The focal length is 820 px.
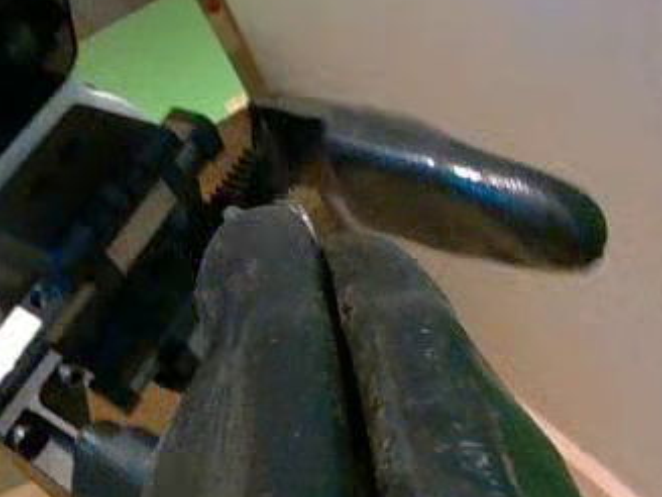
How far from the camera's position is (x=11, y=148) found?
15.5 centimetres

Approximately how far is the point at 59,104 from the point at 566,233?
0.333 feet

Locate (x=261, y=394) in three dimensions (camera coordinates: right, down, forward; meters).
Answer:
(-0.005, 0.011, 0.063)

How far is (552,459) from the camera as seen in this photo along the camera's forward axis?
0.212 feet

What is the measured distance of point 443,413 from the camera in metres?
0.063

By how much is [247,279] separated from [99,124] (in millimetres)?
107

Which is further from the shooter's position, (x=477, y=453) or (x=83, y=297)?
(x=83, y=297)

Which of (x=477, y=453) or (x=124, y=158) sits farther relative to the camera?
(x=124, y=158)

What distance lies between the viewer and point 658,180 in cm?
47.3

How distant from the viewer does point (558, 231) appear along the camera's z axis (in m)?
0.134

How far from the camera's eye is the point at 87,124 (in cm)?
16.9

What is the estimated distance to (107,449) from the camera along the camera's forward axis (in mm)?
144

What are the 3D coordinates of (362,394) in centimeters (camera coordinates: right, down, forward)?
(0.2, 1.2, 6.8)

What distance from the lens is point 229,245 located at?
84 millimetres

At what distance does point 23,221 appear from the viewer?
0.156 metres

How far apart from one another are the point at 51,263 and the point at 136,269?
1.8 centimetres

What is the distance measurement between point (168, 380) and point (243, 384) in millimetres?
107

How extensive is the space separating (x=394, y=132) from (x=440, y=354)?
103 mm

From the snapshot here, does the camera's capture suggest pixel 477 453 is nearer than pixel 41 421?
Yes

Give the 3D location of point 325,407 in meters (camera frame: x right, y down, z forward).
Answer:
(0.000, 0.012, 0.063)
